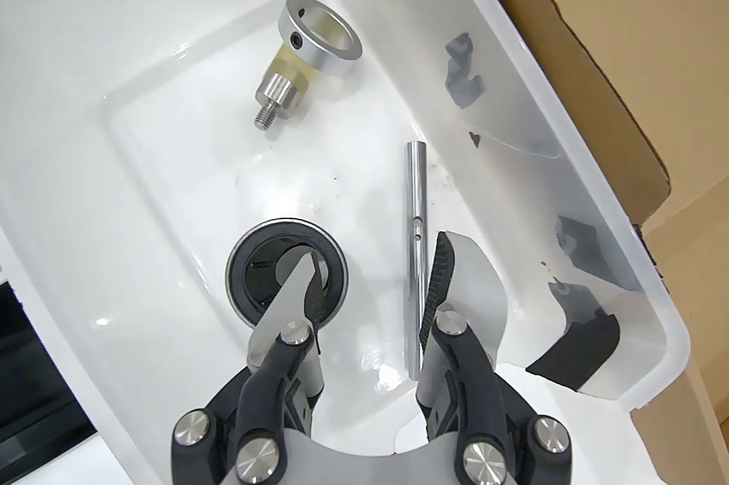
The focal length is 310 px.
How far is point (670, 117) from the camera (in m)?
0.165
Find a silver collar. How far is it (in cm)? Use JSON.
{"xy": [298, 27], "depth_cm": 15.4}
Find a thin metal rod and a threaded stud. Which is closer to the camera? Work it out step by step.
Thin metal rod: pixel (416, 204), depth ≈ 20.6 cm
Threaded stud: pixel (279, 91), depth ≈ 17.3 cm
Depths: 17.3 < 20.6
Closer: threaded stud
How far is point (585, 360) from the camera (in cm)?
15.1
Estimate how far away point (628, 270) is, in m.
0.132
